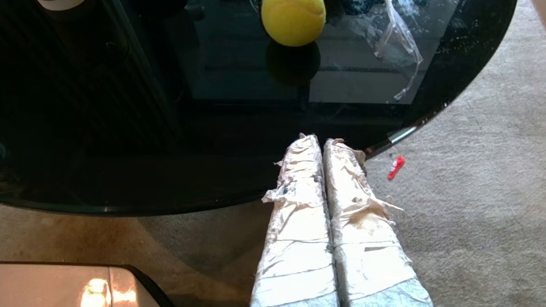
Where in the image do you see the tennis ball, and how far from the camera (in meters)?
[294, 12], 0.327 meters

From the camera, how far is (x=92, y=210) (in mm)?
287

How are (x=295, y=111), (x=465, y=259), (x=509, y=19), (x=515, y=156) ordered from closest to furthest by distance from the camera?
(x=295, y=111), (x=509, y=19), (x=465, y=259), (x=515, y=156)

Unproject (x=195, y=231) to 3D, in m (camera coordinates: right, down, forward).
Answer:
(-0.163, 0.166, 0.718)

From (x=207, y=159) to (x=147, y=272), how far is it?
0.480 metres

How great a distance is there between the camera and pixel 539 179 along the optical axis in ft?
2.432

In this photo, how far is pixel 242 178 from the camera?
11.73 inches

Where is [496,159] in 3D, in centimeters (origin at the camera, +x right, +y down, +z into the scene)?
(52.9, 1.3, 77.2)

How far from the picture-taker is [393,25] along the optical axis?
366mm

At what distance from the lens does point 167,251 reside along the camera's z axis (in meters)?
0.699

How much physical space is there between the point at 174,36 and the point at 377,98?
0.763ft

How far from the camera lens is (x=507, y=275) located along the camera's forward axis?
2.105 feet

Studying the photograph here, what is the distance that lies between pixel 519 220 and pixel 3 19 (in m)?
0.935

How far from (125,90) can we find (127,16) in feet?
0.364

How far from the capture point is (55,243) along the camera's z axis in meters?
0.718

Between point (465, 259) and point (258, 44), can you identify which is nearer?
point (258, 44)

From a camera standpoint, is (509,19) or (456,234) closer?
(509,19)

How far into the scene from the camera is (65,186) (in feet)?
0.979
